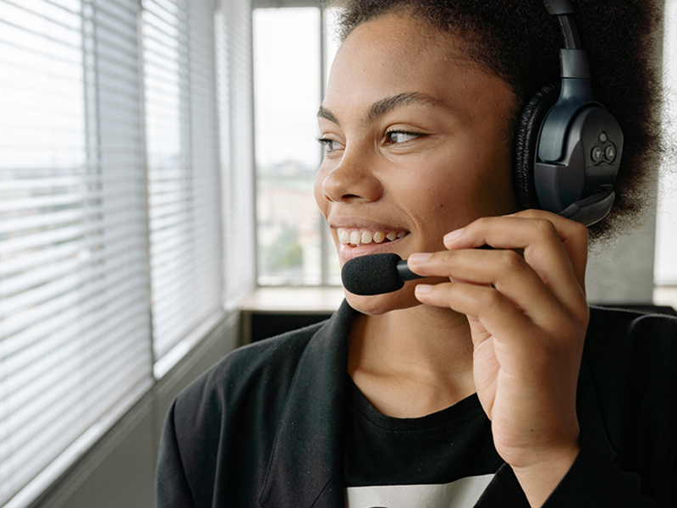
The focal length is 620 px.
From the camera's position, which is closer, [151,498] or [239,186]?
[151,498]

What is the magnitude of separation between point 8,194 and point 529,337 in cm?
115

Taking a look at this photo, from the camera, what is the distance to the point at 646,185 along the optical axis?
111cm

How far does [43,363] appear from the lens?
1452 mm

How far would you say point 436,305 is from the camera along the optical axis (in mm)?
657

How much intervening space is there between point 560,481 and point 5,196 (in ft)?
3.92

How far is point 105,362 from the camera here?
1740 millimetres

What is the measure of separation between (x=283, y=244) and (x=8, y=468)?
287 cm

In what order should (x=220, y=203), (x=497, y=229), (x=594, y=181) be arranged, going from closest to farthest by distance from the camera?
(x=497, y=229), (x=594, y=181), (x=220, y=203)

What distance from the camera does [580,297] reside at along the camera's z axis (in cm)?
66

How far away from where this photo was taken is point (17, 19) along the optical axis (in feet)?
4.41

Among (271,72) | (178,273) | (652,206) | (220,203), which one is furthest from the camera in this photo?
(271,72)

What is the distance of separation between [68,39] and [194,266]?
1.27m

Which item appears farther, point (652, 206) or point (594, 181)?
point (652, 206)

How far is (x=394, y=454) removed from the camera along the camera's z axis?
2.91 feet

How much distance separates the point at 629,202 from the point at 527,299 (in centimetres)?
58

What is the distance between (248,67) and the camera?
12.4 ft

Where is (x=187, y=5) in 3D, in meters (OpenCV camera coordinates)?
(-0.64, -1.06, 2.64)

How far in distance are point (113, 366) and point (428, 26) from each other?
4.56 feet

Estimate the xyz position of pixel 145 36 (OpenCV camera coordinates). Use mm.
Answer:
(-647, -729, 2087)

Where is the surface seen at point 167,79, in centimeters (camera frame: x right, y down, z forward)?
(-64, -66, 235)

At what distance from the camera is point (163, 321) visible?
2.30 meters

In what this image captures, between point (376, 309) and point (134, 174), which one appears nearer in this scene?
point (376, 309)
